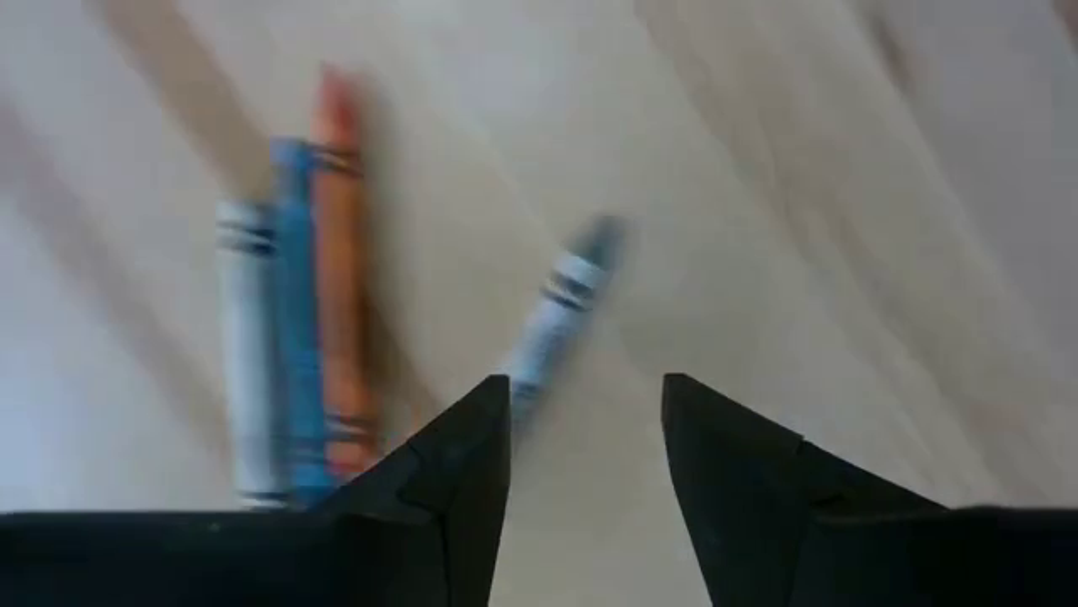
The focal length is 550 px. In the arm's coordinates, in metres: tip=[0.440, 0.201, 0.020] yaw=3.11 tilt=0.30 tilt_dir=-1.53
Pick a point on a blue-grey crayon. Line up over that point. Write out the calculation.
Blue-grey crayon: at (245, 236)
Spot straight below the gripper: (586, 380)
Gap right in the image ≈ -0.079 m
Gap up in the image ≈ 0.036 m
Image right, in the arm's axes = (cos(yaw), sin(yaw)) = (cos(3.11), sin(3.11)) = (-1.000, 0.032)
Image up, in the arm's axes = (-sin(yaw), cos(yaw)) = (-0.032, -1.000)
Move = gap right · image right + gap up · image up = -0.079 · (-1.000, 0.032) + 0.036 · (-0.032, -1.000) = (0.078, -0.039) m
New position = tip + move = (0.440, 0.201) + (0.078, -0.039) = (0.518, 0.162) m
Distance to move = √(0.078² + (-0.039)²) = 0.087 m
Lined up already (within 0.02 m)? 0.087 ≥ 0.02, so no
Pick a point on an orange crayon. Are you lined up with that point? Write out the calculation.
Orange crayon: at (354, 445)
Spot straight below the gripper: (586, 380)
Gap right in the image ≈ -0.056 m
Gap up in the image ≈ -0.014 m
Image right, in the arm's axes = (cos(yaw), sin(yaw)) = (cos(3.11), sin(3.11)) = (-1.000, 0.032)
Image up, in the arm's axes = (-sin(yaw), cos(yaw)) = (-0.032, -1.000)
Move = gap right · image right + gap up · image up = -0.056 · (-1.000, 0.032) + (-0.014) · (-0.032, -1.000) = (0.056, 0.012) m
New position = tip + move = (0.440, 0.201) + (0.056, 0.012) = (0.496, 0.213) m
Distance to move = √(0.056² + 0.012²) = 0.057 m
Lined up (within 0.02 m)? 0.057 ≥ 0.02, so no
